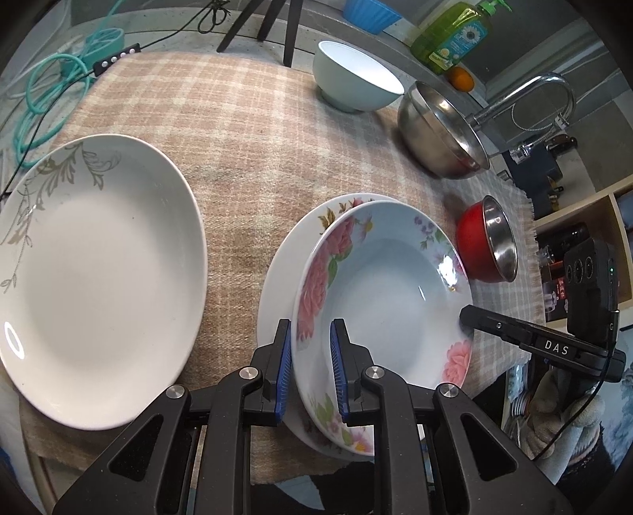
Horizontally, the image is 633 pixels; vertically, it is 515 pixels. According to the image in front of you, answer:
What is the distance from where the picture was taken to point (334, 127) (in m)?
0.225

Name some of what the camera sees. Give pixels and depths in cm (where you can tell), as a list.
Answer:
- floral deep plate [388, 288]: 18.0 cm
- large steel bowl [439, 134]: 20.3 cm
- tap [516, 94]
- pale green bowl [356, 79]: 17.9 cm
- white flat plate [276, 277]: 13.1 cm
- red-sided steel bowl [488, 241]: 20.9 cm

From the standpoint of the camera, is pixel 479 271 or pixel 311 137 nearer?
pixel 311 137

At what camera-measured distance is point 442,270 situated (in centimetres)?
19.3

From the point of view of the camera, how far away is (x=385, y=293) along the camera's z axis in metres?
0.178

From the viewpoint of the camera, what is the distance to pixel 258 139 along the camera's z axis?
180 millimetres

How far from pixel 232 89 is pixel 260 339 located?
0.226 metres

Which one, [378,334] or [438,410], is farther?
[378,334]

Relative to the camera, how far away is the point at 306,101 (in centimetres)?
22.0

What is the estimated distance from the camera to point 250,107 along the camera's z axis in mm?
188

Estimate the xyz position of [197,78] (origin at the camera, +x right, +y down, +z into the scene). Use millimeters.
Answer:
(-115, -184, 172)

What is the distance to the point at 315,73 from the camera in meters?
0.204

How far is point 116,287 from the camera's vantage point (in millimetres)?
113

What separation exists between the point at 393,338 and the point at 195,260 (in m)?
0.147

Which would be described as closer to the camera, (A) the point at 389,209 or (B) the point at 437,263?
(A) the point at 389,209

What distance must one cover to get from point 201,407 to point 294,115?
0.782 ft

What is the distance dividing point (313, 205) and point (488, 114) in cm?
39.6

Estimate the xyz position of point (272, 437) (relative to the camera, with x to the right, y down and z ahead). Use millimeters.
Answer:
(-27, 117, 132)
